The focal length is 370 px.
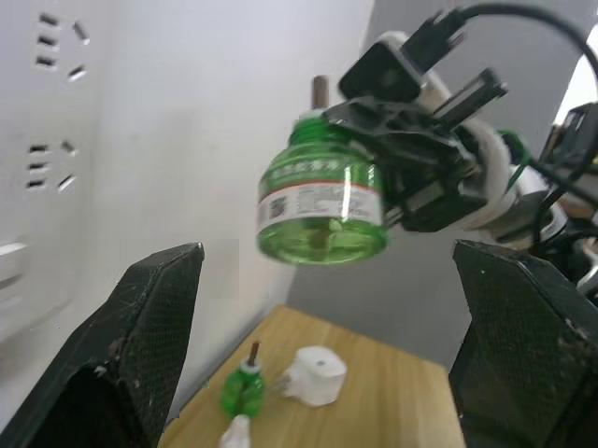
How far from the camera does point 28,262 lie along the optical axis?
5.36 inches

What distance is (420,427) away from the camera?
37.7 cm

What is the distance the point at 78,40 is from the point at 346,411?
378mm

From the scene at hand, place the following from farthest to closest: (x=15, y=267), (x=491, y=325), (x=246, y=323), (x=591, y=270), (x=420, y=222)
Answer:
(x=246, y=323)
(x=591, y=270)
(x=420, y=222)
(x=15, y=267)
(x=491, y=325)

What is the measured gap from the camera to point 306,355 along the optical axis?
384 millimetres

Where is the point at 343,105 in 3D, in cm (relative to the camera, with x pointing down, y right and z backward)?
(-4.3, 1.7, -13.7)

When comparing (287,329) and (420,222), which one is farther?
(287,329)

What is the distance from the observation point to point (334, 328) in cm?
53.8

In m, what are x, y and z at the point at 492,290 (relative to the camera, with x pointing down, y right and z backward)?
(0.016, 0.044, -0.083)

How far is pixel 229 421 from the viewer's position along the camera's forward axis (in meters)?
0.316

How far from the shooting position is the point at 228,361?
40.6 centimetres

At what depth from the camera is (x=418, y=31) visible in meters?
0.184

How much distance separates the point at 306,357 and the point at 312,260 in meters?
0.270

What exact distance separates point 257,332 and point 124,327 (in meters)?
0.441

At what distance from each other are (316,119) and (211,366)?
1.147ft

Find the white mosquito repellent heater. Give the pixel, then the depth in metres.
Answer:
(312, 375), 0.360 metres

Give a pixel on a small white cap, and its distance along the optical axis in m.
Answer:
(237, 433), 0.264 m

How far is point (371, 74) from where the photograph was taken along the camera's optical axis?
7.56 inches

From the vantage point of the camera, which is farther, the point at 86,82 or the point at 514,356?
the point at 86,82
